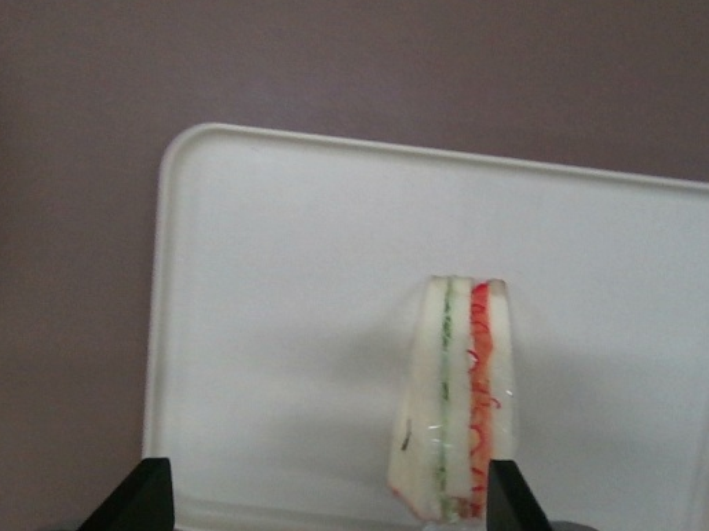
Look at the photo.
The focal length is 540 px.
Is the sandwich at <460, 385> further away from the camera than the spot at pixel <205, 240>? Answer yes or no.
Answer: No
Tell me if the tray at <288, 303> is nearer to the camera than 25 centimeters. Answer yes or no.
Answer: No
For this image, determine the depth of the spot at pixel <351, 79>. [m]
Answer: 0.336 meters
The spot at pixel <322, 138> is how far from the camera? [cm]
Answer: 33.5 centimeters
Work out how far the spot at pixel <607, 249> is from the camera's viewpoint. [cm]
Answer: 33.3 centimeters
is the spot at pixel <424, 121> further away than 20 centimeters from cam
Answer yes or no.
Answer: Yes
